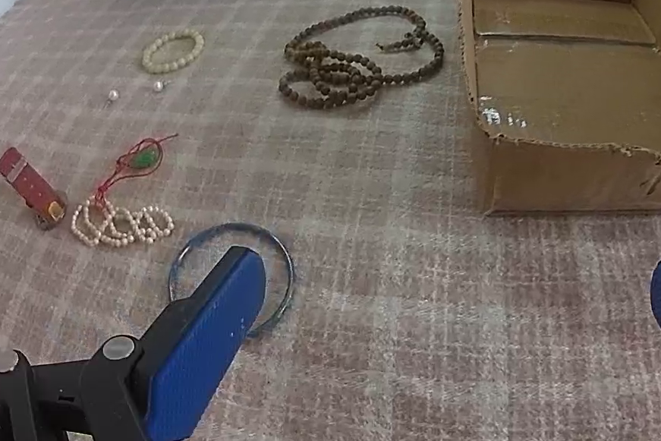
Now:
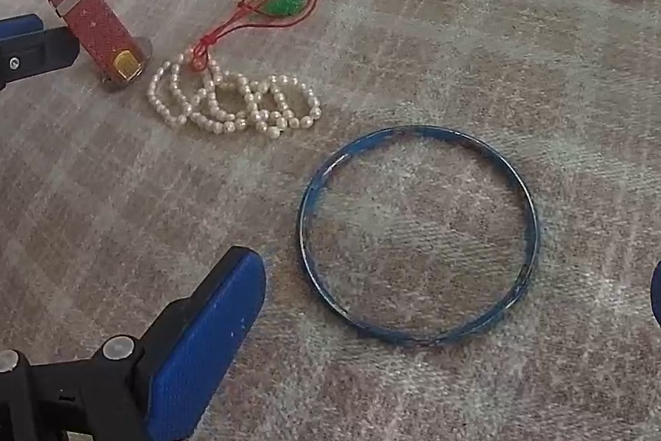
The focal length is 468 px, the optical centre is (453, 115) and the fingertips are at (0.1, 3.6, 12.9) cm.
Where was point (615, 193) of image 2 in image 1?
[337, 243]
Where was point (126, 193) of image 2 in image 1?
[71, 290]
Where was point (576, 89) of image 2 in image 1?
[317, 185]
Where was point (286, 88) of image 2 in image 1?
[153, 213]
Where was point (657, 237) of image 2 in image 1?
[364, 265]
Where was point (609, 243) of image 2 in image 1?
[334, 272]
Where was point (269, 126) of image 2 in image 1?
[146, 237]
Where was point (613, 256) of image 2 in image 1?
[338, 278]
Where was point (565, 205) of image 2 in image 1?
[308, 255]
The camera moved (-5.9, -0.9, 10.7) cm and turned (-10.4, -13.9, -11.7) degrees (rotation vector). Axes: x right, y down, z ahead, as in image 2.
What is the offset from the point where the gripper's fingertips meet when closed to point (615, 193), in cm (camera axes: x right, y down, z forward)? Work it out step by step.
In image 1: (337, 243)
Lens distortion: too large to triangulate
Depth ≈ 13.7 cm
Right of the camera ≈ 5.0 cm
Down from the camera ≈ 2.4 cm
Offset = (right, down, depth) − fingertips = (5.0, 2.4, 13.7) − (0.1, 3.6, 12.9) = (4.9, -1.2, 0.8) cm
If I closed now, would that point be between the fingertips? maybe
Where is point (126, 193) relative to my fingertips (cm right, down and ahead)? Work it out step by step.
In image 1: (71, 290)
Lens distortion: too large to triangulate
Depth ≈ 13.9 cm
Right of the camera ≈ -12.0 cm
Down from the camera ≈ 2.8 cm
Offset = (right, down, depth) − fingertips = (-12.0, 2.8, 13.9) − (0.1, 3.6, 12.9) = (-12.1, -0.8, 1.0) cm
If I closed now, would that point be between the fingertips? no
